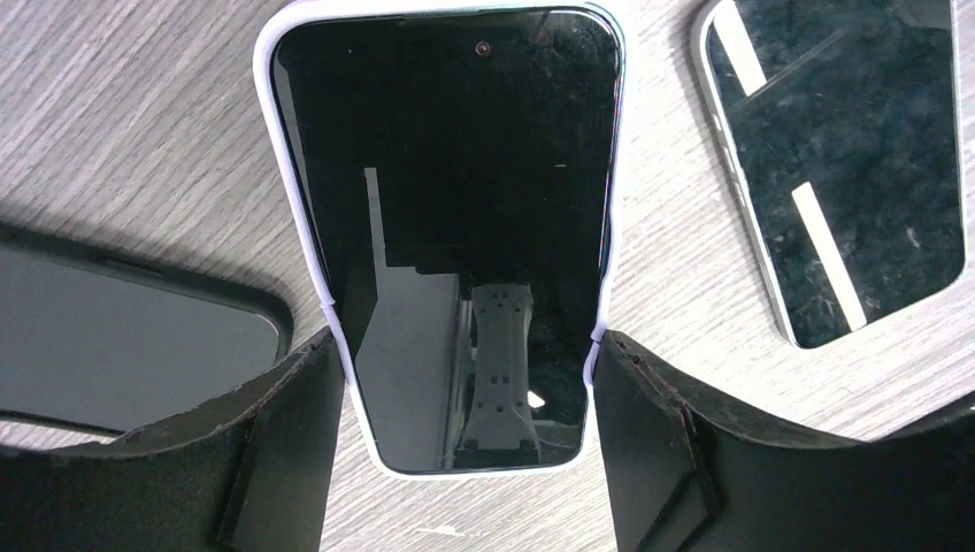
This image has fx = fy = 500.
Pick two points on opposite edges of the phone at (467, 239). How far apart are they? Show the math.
Actual size ≈ 7.4 cm
Edge pixels: (301, 239), (617, 239)
Size in pixels = 617 − 301 = 316 px
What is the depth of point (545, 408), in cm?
14.4
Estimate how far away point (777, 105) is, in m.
0.155
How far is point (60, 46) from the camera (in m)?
0.137
